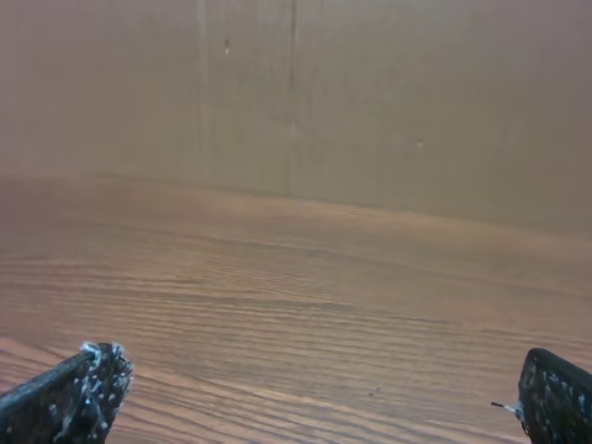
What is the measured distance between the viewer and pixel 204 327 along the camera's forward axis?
0.375 m

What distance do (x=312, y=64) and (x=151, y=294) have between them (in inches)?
14.70

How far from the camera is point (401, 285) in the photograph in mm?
440

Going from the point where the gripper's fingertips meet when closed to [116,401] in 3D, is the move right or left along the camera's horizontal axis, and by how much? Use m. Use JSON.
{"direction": "left", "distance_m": 0.047}

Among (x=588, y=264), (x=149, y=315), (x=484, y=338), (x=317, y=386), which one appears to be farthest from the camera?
(x=588, y=264)

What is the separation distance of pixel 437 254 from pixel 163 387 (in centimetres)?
34.8

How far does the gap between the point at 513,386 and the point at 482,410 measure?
4.1 centimetres

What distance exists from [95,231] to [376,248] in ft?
1.190

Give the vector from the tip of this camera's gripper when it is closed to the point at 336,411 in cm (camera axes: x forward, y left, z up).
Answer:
(19.9, -2.2, -10.5)

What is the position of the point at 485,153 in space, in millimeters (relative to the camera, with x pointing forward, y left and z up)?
(554, -273, 99)

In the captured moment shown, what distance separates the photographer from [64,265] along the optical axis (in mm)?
462

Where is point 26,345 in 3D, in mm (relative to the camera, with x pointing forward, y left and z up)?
(352, 224, -104)

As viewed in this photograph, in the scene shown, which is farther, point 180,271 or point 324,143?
point 324,143

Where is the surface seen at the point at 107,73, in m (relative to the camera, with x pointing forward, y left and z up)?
(0.651, 0.294, 0.234)

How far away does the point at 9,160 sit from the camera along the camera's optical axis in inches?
30.20

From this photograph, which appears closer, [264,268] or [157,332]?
[157,332]

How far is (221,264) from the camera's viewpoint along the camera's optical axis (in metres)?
0.470

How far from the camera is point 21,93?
2.309 feet

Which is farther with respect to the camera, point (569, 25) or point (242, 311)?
point (569, 25)

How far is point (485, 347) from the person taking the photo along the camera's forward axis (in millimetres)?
353

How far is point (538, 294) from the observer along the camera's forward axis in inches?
16.77

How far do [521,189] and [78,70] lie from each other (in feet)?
2.330

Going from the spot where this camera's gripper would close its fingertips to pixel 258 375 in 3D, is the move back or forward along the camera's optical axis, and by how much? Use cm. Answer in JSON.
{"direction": "forward", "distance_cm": 22.9}

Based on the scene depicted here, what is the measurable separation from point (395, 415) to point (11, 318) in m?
0.348

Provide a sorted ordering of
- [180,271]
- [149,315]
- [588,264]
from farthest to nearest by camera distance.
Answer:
1. [588,264]
2. [180,271]
3. [149,315]

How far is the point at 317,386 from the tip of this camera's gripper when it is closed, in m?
0.240

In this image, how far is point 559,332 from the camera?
0.370m
